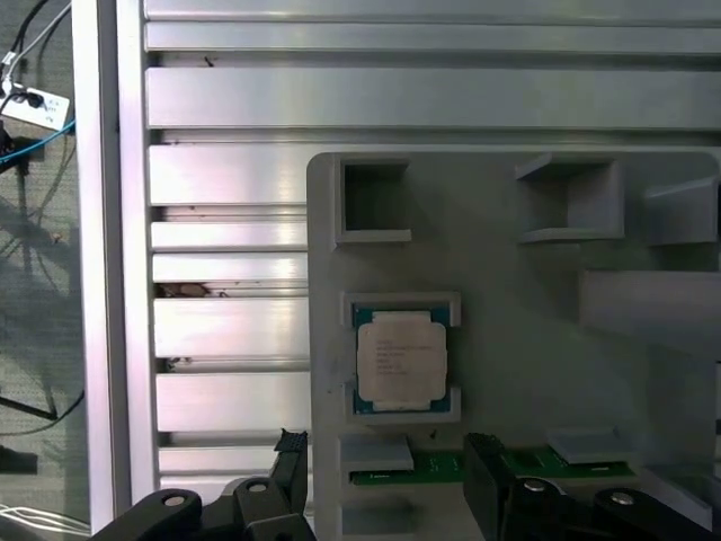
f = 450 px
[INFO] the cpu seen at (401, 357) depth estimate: 0.215 m
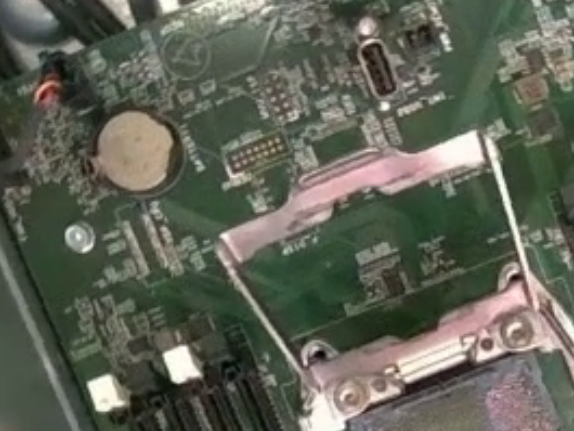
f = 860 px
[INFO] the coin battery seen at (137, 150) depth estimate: 0.232 m
